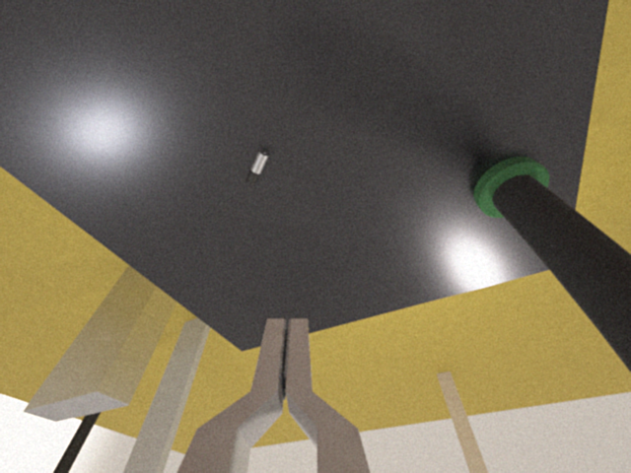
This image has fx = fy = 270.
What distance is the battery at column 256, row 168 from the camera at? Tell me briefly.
0.362 m.
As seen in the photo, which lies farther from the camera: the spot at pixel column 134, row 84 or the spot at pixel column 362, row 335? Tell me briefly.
It's the spot at pixel column 362, row 335.
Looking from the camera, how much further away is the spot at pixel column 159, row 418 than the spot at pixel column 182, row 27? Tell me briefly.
Roughly 1.344 m.
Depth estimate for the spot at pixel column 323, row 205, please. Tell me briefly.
Estimated at 0.417 m.
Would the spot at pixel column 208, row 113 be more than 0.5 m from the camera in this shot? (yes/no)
No
